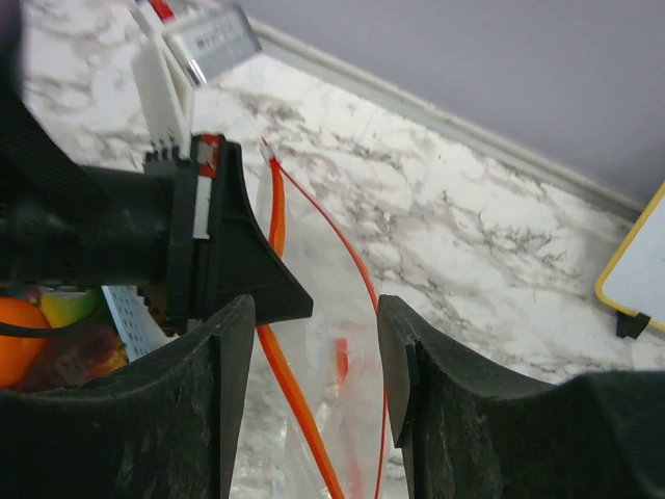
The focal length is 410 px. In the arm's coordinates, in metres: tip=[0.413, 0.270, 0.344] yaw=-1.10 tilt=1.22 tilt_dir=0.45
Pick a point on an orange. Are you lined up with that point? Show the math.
Orange: at (19, 352)
Where the gripper would land if it went straight down: (307, 364)
Error right in the picture ≈ -0.249 m
Error up in the picture ≈ 0.003 m
Picture right, in the arm's axes = (cos(yaw), sin(yaw)) = (cos(-1.10), sin(-1.10)) = (0.454, -0.891)
Picture up, in the arm's axes = (-sin(yaw), cos(yaw)) = (0.891, 0.454)
Move = error right × picture right + error up × picture up = -0.249 × (0.454, -0.891) + 0.003 × (0.891, 0.454) = (-0.110, 0.223) m
Goal = tip + move = (0.413, 0.270) + (-0.110, 0.223) = (0.303, 0.493) m
Length of the move = √((-0.110)² + 0.223²) = 0.249 m
Lined up (within 0.02 m)? 0.249 ≥ 0.02, so no
